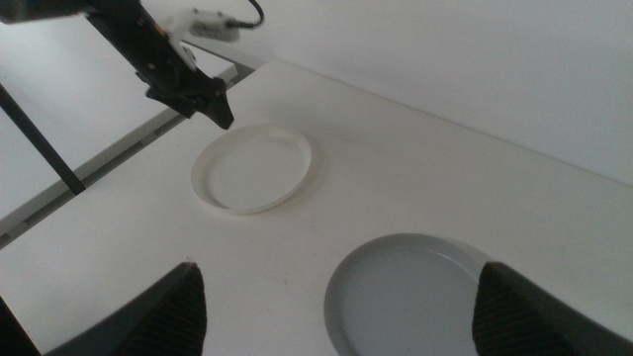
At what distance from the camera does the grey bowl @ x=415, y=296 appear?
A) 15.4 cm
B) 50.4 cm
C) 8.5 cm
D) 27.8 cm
B)
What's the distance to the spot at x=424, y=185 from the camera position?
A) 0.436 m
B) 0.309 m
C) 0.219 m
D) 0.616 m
D)
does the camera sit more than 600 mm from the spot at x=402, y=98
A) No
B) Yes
B)
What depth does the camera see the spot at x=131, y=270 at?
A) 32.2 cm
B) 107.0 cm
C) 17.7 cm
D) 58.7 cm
D)
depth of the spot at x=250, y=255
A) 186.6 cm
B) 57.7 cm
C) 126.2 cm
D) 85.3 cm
B)
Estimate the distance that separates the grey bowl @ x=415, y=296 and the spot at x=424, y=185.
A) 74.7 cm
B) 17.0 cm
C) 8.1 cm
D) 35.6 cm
B)
